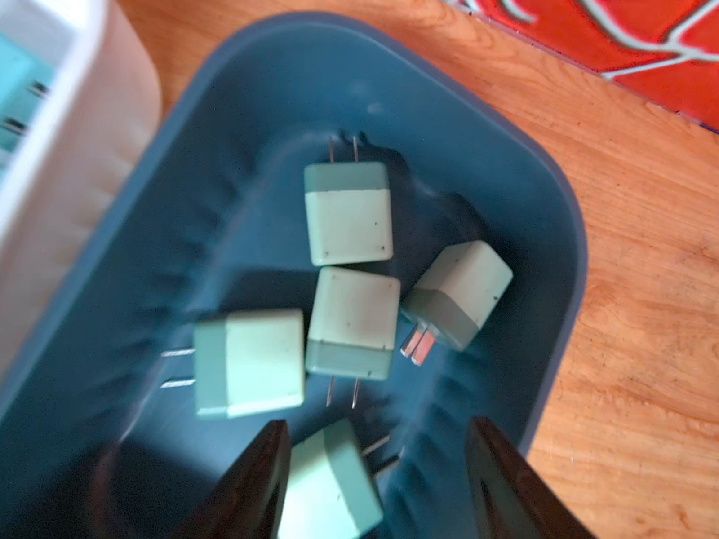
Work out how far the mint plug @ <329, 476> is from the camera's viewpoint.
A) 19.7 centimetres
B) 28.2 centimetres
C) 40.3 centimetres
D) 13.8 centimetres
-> D
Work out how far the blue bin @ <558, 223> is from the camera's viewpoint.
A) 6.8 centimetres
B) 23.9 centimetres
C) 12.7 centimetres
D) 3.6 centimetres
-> C
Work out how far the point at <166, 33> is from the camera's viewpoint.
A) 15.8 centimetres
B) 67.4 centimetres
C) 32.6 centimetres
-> A
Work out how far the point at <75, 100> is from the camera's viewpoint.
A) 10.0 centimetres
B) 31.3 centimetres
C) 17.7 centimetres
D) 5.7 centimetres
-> A
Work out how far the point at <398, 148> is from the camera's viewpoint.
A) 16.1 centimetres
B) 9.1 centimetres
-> A
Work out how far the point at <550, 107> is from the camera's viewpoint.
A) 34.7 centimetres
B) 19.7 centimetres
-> B
